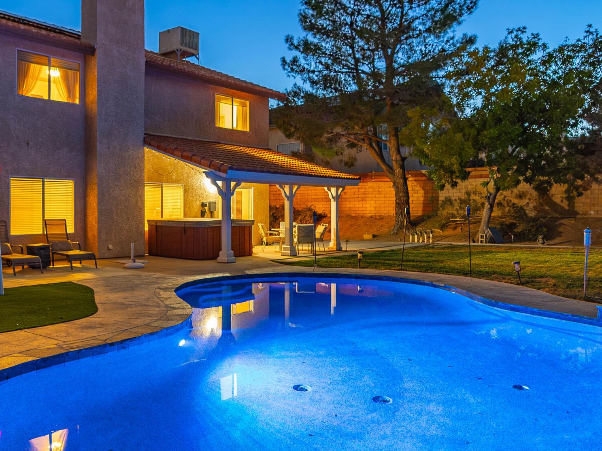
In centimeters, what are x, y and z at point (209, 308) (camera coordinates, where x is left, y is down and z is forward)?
(156, 138, 843)

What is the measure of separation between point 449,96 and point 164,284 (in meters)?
14.6

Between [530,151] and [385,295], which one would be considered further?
[530,151]

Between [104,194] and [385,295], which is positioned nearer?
[385,295]

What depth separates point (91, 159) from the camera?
1237 cm

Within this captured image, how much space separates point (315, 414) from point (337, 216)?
12.2 m

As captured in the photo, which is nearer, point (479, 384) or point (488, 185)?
point (479, 384)

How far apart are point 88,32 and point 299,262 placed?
7.98 m

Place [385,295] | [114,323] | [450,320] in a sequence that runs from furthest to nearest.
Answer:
[385,295] > [450,320] > [114,323]

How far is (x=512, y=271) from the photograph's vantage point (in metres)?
12.4

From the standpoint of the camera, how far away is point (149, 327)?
19.2ft

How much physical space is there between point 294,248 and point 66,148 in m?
6.77

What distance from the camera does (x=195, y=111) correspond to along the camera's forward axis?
634 inches

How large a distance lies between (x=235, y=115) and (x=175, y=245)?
247 inches

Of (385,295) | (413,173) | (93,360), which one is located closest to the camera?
(93,360)

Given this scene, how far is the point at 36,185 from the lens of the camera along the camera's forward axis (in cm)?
1156

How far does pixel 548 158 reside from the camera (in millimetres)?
19190

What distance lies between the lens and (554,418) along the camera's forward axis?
15.9 feet

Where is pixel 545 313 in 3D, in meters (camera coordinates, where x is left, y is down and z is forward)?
(-3.32, 1.22, 7.95)

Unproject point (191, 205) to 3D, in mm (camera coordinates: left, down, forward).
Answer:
(3453, -621, 15478)

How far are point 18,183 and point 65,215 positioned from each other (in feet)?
4.67

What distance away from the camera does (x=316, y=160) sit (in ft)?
96.6

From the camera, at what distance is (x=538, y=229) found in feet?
67.0
